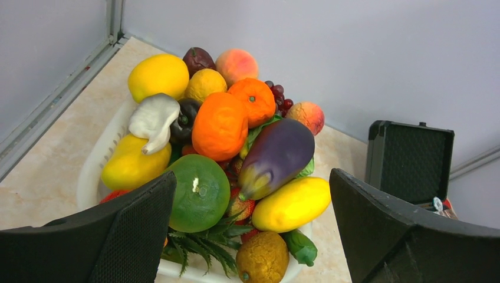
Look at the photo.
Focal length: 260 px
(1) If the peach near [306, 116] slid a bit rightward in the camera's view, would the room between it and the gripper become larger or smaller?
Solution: larger
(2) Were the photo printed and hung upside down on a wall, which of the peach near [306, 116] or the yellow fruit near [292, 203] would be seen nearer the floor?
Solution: the peach
